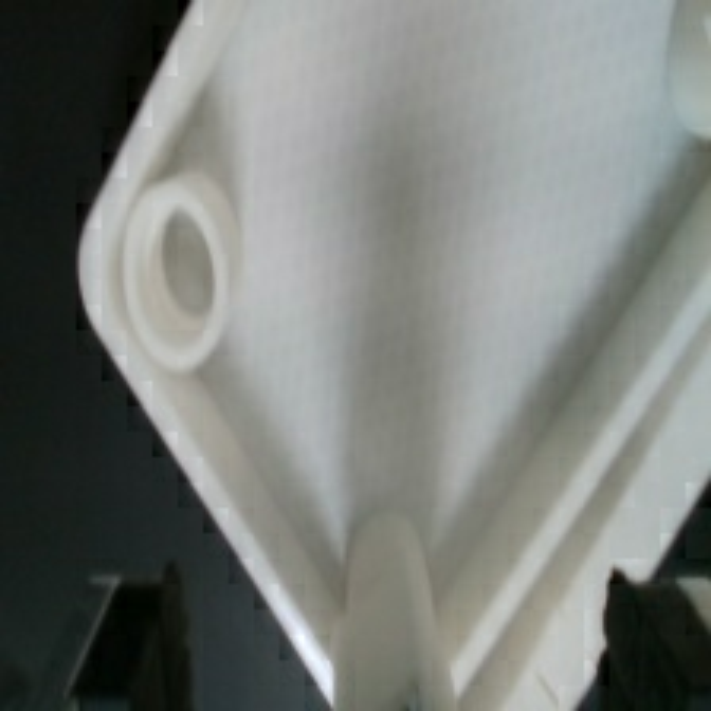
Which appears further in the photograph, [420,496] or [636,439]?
[420,496]

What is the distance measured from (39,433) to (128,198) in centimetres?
7.7

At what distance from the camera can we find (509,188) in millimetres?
185

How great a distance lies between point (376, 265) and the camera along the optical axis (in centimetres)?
18.9

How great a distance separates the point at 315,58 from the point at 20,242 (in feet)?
0.384

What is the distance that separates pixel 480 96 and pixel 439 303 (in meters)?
0.044

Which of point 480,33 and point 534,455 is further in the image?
point 534,455

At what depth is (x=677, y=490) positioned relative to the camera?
174 millimetres

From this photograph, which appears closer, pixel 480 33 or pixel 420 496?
pixel 480 33

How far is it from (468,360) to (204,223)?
0.101m

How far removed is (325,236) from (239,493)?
2.41 inches

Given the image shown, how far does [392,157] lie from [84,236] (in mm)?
105

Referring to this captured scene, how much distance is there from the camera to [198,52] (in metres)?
0.156

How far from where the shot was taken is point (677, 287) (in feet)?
0.577

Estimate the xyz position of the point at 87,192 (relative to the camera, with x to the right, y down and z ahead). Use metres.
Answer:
(-0.100, -0.033, 0.185)

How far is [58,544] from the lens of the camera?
0.205 meters

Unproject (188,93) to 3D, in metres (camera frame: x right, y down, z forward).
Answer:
(-0.056, -0.047, 0.163)

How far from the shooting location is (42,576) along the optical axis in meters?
0.207

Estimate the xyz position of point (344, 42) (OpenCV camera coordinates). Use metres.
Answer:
(-0.006, -0.061, 0.178)

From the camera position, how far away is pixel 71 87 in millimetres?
180

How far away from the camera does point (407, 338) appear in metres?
0.193
